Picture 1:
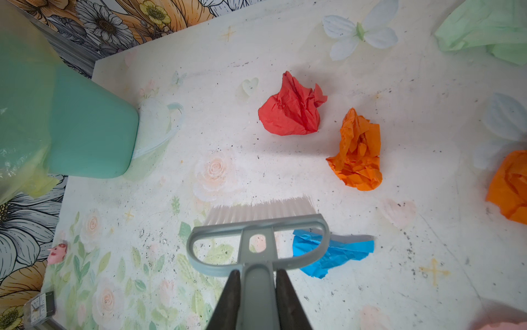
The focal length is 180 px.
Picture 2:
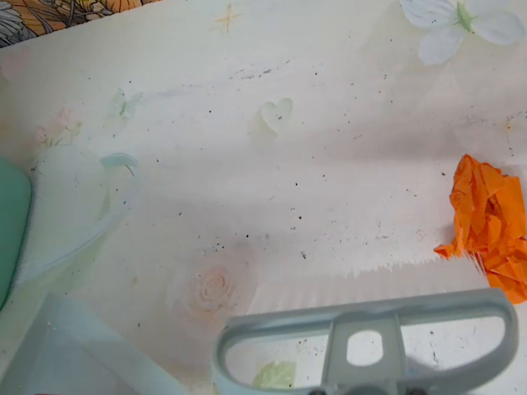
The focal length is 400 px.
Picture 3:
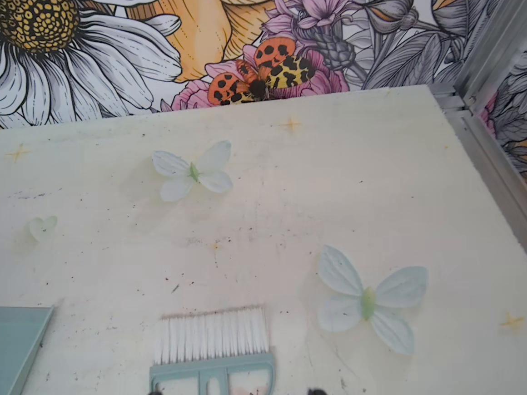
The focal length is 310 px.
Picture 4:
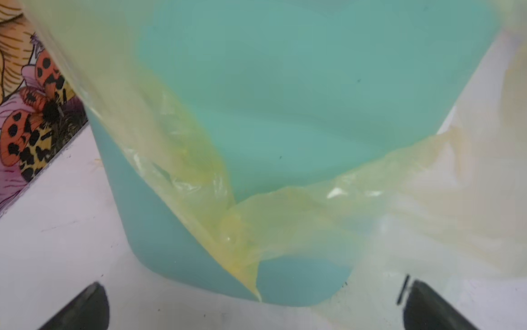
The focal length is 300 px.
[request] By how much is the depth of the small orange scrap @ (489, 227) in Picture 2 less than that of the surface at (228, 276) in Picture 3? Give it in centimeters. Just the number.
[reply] 7.5
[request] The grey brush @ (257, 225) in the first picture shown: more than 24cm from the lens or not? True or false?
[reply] False
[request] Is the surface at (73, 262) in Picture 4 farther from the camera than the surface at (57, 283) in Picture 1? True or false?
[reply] False
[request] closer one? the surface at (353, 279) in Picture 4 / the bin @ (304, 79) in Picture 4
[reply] bin @ (304, 79) in Picture 4
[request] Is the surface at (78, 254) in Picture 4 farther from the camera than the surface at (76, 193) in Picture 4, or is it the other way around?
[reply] surface at (76, 193) in Picture 4
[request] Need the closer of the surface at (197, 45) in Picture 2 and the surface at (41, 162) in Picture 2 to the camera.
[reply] surface at (197, 45) in Picture 2
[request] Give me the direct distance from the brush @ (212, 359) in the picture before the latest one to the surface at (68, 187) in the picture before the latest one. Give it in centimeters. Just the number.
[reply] 27.3
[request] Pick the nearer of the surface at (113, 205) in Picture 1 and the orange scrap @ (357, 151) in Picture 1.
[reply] orange scrap @ (357, 151) in Picture 1
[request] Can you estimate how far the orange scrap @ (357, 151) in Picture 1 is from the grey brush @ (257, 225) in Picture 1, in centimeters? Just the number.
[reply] 16.9
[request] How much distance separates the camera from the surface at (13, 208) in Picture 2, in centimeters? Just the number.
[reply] 50.1
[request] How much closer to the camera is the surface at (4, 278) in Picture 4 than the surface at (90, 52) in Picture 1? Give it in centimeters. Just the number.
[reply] 37.0
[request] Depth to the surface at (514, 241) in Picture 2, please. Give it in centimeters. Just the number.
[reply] 22.8
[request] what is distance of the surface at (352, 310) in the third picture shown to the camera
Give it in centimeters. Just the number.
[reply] 28.8
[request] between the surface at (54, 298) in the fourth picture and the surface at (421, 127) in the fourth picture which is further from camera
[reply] surface at (54, 298) in the fourth picture
